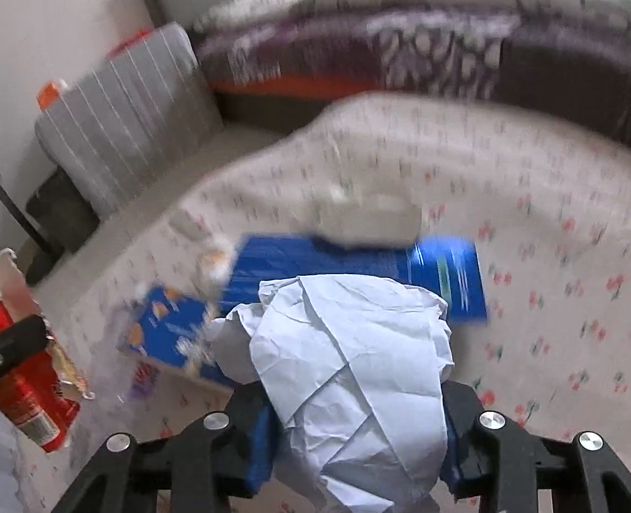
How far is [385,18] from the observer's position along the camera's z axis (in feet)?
1.74

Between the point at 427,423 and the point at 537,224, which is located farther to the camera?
the point at 537,224

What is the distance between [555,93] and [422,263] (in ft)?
1.12

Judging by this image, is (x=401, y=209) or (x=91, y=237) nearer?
(x=401, y=209)

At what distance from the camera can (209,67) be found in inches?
42.52

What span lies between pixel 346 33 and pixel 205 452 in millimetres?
684

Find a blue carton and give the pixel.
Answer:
(356,267)

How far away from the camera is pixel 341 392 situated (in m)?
0.08

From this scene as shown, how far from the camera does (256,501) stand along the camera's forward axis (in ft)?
0.53

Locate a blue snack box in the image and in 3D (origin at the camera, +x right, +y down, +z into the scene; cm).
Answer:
(168,333), at (-10.1, 5.1, 21.4)

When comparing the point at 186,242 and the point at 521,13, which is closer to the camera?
the point at 186,242

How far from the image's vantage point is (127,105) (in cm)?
101.4

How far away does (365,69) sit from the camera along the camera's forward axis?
0.56 meters

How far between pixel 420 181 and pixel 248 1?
1466 millimetres

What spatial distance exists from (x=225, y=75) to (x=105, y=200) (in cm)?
63.3

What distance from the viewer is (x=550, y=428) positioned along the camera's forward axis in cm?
13.4

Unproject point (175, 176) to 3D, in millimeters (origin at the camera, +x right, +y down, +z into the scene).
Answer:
(-522, -296, 1165)

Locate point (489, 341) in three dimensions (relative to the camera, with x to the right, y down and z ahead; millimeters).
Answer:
(104, 51, 181)

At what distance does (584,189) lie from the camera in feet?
0.73

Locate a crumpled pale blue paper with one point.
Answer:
[356,377]
